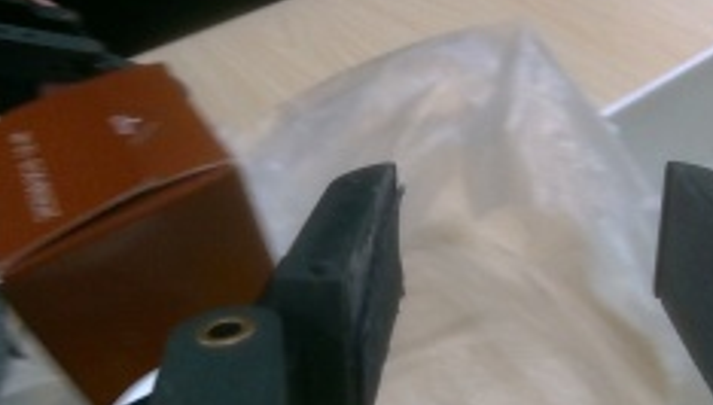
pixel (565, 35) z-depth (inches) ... 19
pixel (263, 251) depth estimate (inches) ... 6
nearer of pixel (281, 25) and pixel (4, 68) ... pixel (4, 68)
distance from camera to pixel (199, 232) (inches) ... 6
